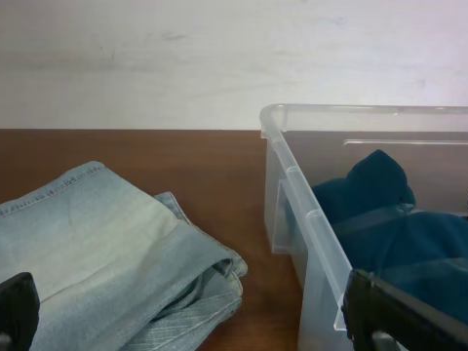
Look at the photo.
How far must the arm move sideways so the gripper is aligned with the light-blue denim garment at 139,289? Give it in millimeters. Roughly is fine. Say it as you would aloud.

Forty-two millimetres to the left

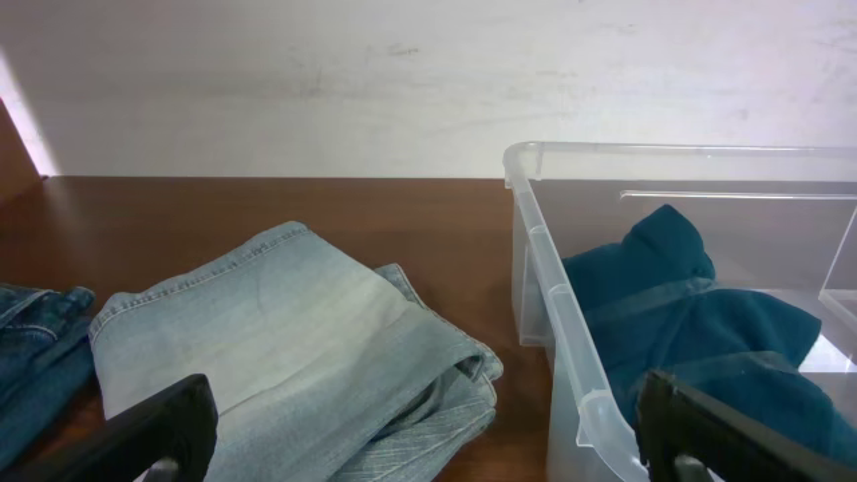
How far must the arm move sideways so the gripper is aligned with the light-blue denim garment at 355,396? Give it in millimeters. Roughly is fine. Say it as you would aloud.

Forty-two millimetres to the left

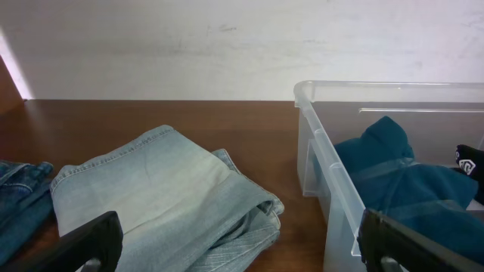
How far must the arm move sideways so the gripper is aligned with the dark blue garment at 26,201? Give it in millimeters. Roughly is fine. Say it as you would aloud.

Two hundred forty-eight millimetres to the left

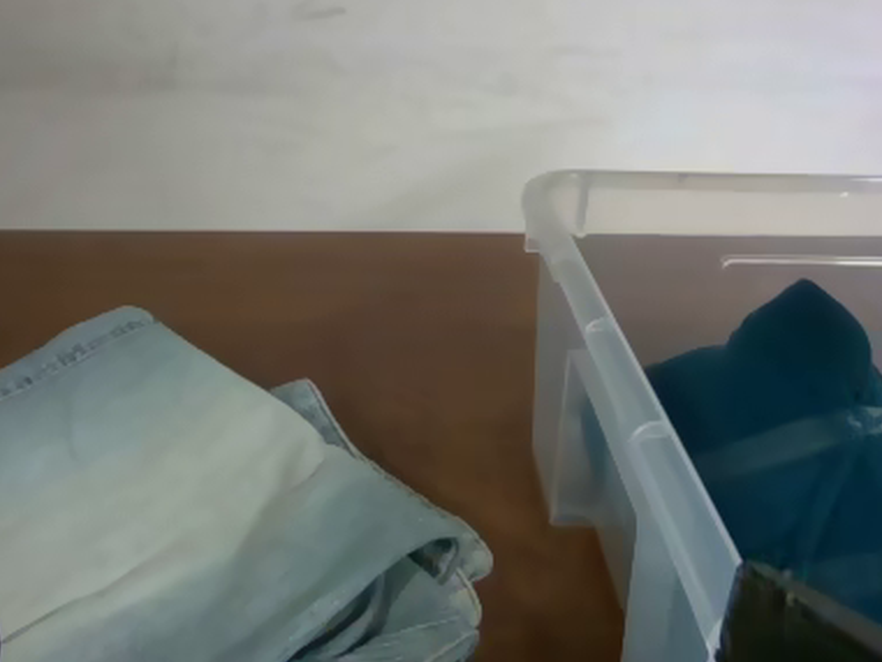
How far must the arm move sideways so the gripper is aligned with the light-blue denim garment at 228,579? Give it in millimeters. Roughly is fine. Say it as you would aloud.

Forty-eight millimetres to the left

